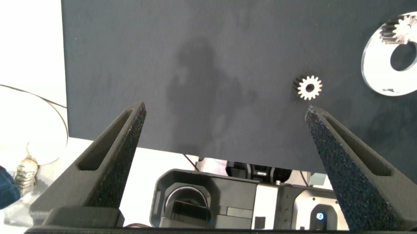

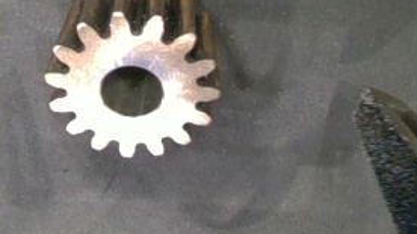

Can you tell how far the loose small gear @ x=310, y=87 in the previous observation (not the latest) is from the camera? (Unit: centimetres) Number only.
36.6
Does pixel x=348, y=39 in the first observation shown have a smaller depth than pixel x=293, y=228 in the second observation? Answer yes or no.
no
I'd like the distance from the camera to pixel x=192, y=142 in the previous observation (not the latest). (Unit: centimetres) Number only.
41.6
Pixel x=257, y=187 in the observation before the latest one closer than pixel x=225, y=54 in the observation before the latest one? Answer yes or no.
no
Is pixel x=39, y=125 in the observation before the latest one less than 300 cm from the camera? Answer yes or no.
yes
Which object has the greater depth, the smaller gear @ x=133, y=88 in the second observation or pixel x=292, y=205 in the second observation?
pixel x=292, y=205 in the second observation
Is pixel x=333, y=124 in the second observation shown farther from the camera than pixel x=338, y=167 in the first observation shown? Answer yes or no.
yes
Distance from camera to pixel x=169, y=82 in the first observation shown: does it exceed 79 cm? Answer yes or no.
no
